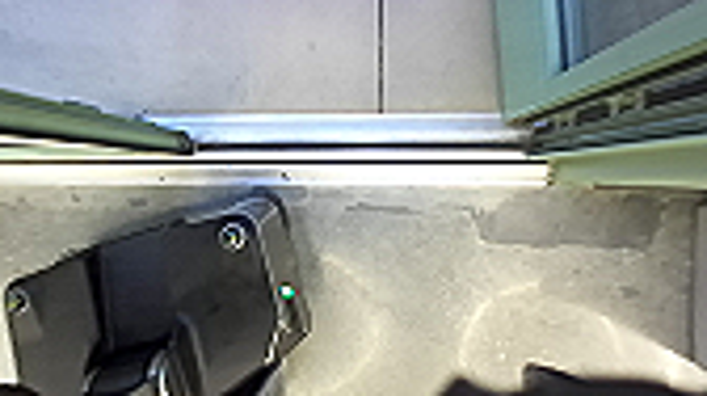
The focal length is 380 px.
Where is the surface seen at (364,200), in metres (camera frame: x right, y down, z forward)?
(0.029, 0.006, 0.976)

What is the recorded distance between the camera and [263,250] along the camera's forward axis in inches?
31.25

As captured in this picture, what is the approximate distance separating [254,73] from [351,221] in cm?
39.4

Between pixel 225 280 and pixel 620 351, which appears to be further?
pixel 620 351

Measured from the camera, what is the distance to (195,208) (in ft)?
3.50

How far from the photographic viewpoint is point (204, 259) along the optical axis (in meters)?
0.81

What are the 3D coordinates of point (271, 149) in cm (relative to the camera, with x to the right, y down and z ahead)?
(-22.8, -13.6, 107.4)

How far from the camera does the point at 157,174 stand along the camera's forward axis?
1.08 meters

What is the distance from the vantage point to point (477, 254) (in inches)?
36.61

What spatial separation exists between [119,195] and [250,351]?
639mm

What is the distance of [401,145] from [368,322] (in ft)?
1.56

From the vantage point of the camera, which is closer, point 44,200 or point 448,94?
point 448,94

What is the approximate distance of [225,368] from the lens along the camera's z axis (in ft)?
2.73

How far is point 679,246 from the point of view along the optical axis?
1.04 meters

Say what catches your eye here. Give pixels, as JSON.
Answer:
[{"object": "metal threshold", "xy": [347, 128]}]

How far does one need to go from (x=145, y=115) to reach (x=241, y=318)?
2.281 feet

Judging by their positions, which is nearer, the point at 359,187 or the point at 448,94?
the point at 448,94

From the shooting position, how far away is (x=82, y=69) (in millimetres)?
1086
